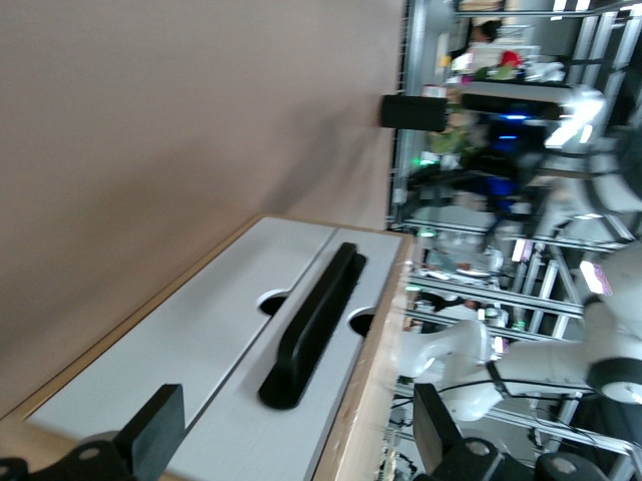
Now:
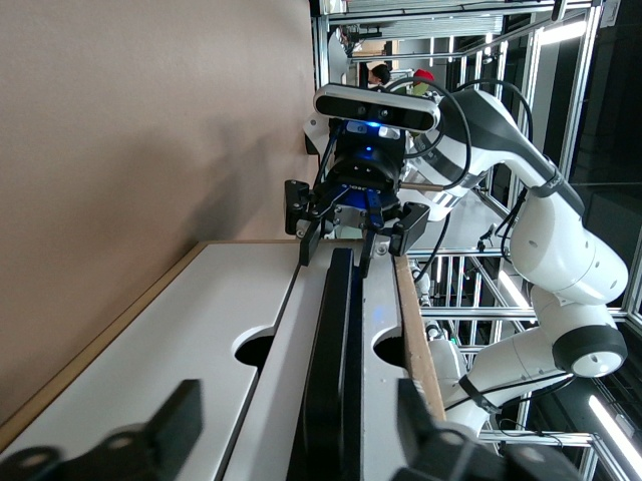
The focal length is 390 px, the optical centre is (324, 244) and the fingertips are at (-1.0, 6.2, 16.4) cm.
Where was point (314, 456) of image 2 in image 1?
[280, 373]
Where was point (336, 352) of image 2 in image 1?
[308, 315]
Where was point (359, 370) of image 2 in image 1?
[331, 331]
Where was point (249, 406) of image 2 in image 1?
[257, 339]
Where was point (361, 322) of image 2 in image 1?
[348, 299]
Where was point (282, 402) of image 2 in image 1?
[277, 341]
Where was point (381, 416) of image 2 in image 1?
[333, 363]
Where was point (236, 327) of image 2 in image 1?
[263, 287]
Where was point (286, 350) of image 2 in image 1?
[290, 309]
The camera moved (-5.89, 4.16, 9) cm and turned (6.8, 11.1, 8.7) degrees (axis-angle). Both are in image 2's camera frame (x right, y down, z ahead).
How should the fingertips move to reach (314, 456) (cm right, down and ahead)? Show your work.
Match in image 1: (280, 373)
Lens distortion: small
With the camera's turn undone = (280, 373) rotated by (-6.8, -11.1, -8.7) degrees = (223, 445)
Disparity in x = 223 - 314 = -91 px
Pixels from centre = 223 - 324 = -101 px
Depth = (focal length × move right - pixels from centre × move ahead) / disparity = (390 × (-5.89) - (-101) × 9) / (-91) = (-2297.1 - (-909)) / (-91) = -1388.1 / (-91) = 15.3 cm
Right of the camera = (x - centre x) × depth / focal length = (314 - 324) × 15.3 / 390 = -0.4 cm
Down from the camera = (y - centre y) × depth / focal length = (456 - 244) × 15.3 / 390 = 8.3 cm
Offset = (right, down, depth) - fingertips = (-0.4, 8.3, 15.3) - (-1.0, 6.2, 16.4) = (0.6, 2.1, -1.1) cm
Would the fingertips close on that exact spot? no
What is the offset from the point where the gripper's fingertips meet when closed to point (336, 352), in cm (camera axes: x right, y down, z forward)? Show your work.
Match in image 1: (308, 315)
Lens distortion: small
With the camera's turn undone = (308, 315) rotated by (-6.8, -11.1, -8.7) degrees = (245, 374)
Disparity in x = 245 - 336 = -91 px
Pixels from centre = 245 - 324 = -79 px
Depth = (focal length × move right - pixels from centre × move ahead) / disparity = (390 × (-5.89) - (-79) × 9) / (-91) = (-2297.1 - (-711)) / (-91) = -1586.1 / (-91) = 17.4 cm
Right of the camera = (x - centre x) × depth / focal length = (336 - 324) × 17.4 / 390 = 0.5 cm
Down from the camera = (y - centre y) × depth / focal length = (352 - 244) × 17.4 / 390 = 4.8 cm
Offset = (right, down, depth) - fingertips = (0.5, 4.8, 17.4) - (-1.0, 6.2, 16.4) = (1.5, -1.4, 1.0) cm
Would the fingertips close on that exact spot? maybe
